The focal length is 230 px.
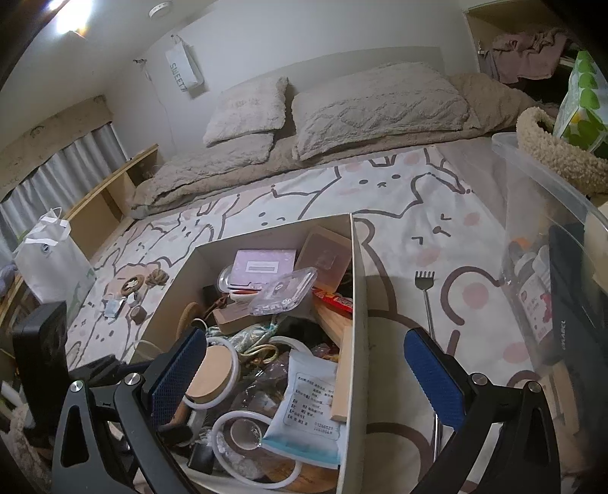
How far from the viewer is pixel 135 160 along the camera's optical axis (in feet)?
3.314

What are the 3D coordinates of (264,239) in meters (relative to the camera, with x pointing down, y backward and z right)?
(-0.032, -0.338, -0.061)

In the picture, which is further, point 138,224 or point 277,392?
point 138,224

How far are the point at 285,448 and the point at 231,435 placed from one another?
0.196 ft

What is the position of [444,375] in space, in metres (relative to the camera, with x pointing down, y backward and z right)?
(0.042, -0.068, 0.051)

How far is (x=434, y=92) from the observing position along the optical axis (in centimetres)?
57.5

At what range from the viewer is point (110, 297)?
1.884 ft

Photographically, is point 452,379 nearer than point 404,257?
Yes

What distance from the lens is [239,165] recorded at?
0.828 metres

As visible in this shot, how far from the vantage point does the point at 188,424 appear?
6.57 inches

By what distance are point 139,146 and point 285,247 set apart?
5.239 feet

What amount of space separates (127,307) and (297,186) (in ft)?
2.010

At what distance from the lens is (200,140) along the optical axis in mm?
1158

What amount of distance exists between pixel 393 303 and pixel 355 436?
19.8cm

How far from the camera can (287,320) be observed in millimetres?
256

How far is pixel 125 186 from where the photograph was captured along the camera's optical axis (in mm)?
988

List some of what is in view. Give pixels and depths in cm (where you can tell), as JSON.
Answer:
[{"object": "box", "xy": [359, 289]}, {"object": "bed", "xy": [399, 190], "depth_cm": 48.2}]

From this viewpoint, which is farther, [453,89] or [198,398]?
[453,89]
